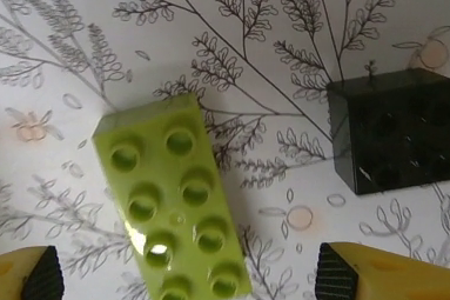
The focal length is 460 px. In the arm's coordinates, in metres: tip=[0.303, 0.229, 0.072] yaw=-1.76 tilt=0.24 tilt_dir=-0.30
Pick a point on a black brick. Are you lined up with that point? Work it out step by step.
Black brick: at (394, 131)
Where the gripper would land: (184, 189)
Gap right in the image ≈ 0.060 m
Gap up in the image ≈ 0.016 m
Image right, in the arm's axes = (cos(yaw), sin(yaw)) = (cos(-1.76), sin(-1.76)) = (-0.188, -0.982)
Image up, in the arm's axes = (-sin(yaw), cos(yaw)) = (0.982, -0.188)
Move = gap right × image right + gap up × image up = 0.060 × (-0.188, -0.982) + 0.016 × (0.982, -0.188) = (0.004, -0.062) m
Target = tip + move = (0.303, 0.229) + (0.004, -0.062) = (0.307, 0.167) m
Distance to move = √(0.004² + (-0.062)²) = 0.062 m
Lined up (within 0.02 m)? 0.062 ≥ 0.02, so no
